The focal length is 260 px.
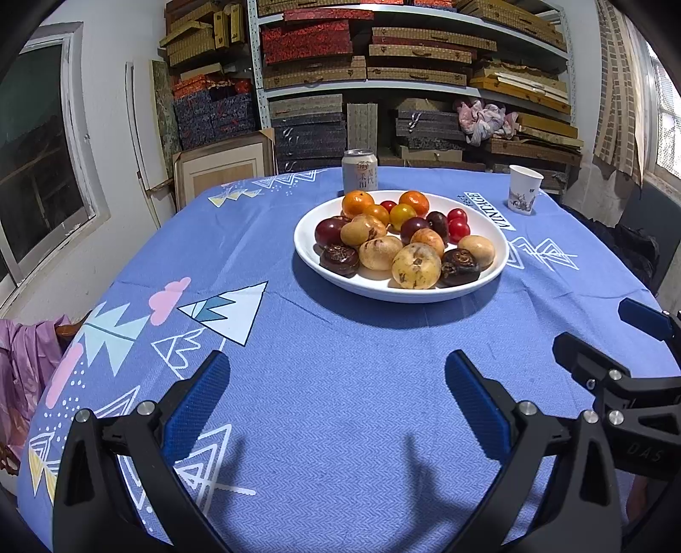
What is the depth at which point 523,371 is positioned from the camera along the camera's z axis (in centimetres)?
16.9

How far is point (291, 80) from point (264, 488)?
1.499 metres

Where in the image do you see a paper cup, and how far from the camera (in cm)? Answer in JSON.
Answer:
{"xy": [525, 189], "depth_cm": 37.6}

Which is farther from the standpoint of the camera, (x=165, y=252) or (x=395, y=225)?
(x=165, y=252)

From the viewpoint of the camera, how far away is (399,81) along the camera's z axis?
102.7 cm

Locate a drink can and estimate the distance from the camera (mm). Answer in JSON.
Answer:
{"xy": [360, 170], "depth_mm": 431}

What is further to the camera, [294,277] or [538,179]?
[538,179]

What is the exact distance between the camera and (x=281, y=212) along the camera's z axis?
0.445 metres

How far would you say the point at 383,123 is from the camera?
127.6 centimetres

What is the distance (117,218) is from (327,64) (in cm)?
132.1

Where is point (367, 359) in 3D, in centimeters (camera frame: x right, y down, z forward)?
(2.4, 6.3, 20.2)

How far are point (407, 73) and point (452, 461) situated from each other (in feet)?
4.859

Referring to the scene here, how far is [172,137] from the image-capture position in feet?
4.066

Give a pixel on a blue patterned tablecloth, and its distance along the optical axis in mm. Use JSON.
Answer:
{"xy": [341, 340], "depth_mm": 218}

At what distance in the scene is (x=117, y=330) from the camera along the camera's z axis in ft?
0.759

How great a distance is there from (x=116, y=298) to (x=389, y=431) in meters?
0.378

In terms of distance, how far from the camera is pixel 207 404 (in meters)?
0.085

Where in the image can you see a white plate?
(307, 251)

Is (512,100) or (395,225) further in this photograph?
(512,100)

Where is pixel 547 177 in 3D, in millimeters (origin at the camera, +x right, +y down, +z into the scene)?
(1273, -619, 1101)

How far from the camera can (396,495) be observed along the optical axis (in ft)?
0.375
